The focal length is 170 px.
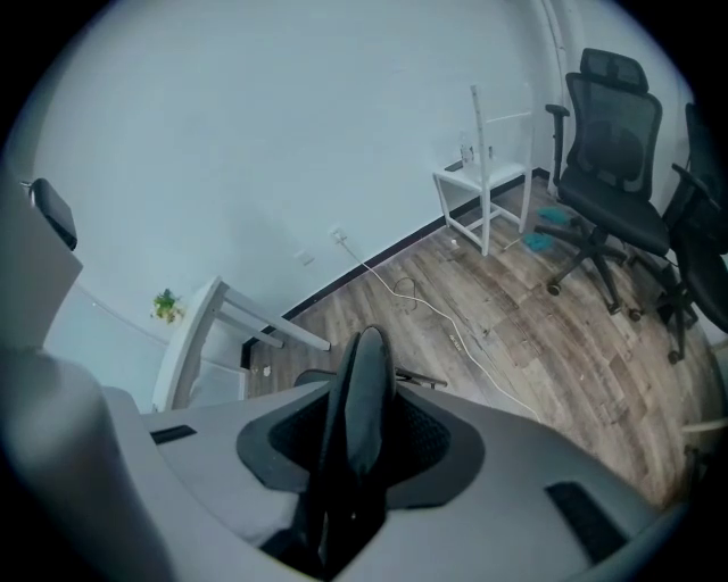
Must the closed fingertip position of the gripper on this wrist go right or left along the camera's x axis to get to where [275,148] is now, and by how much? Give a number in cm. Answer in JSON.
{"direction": "left", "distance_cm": 40.8}

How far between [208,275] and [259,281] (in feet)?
1.295

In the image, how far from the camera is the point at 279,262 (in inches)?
40.89

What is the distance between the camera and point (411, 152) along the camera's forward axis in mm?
716

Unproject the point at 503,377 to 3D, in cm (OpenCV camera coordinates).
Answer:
(58.6, 35.0, 56.9)

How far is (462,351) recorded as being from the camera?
72.6 centimetres

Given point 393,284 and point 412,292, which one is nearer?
point 412,292

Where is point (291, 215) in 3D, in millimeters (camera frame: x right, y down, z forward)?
(-404, -443, 850)

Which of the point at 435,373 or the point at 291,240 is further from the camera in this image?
the point at 291,240

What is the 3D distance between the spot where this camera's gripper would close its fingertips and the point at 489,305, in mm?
917

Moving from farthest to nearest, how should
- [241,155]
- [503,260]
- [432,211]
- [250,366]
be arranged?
[250,366] → [432,211] → [503,260] → [241,155]

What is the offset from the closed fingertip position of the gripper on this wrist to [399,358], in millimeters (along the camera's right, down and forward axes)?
(191, 282, 765)

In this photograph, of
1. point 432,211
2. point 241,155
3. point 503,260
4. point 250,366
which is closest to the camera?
point 241,155

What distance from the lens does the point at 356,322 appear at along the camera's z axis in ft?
3.774

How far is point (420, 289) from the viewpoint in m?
1.039

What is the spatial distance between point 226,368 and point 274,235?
1251 mm

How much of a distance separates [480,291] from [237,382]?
6.616 ft

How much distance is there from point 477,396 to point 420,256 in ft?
3.050

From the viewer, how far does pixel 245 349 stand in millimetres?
1499

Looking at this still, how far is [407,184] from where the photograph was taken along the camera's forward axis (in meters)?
0.839

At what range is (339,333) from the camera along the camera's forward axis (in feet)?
3.800

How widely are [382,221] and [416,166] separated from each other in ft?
1.190

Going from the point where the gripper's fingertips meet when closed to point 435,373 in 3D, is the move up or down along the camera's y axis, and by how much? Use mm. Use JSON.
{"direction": "down", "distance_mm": 315}

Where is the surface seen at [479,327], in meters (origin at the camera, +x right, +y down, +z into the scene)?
(0.554, 0.157, 0.735)

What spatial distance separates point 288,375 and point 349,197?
1.298 meters

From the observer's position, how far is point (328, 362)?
3.579 feet

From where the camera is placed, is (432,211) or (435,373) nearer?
(435,373)
